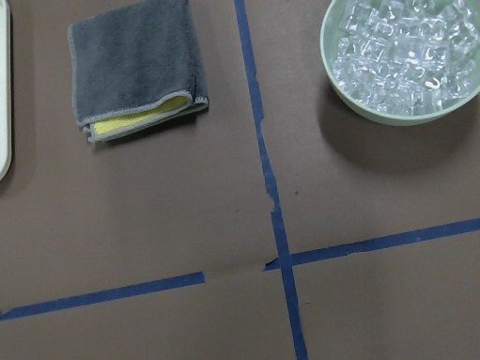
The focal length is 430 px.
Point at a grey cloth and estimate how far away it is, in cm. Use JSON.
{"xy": [136, 52], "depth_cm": 40.9}
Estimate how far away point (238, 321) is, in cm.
36.9
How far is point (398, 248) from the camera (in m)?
0.361
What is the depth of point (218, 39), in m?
0.416
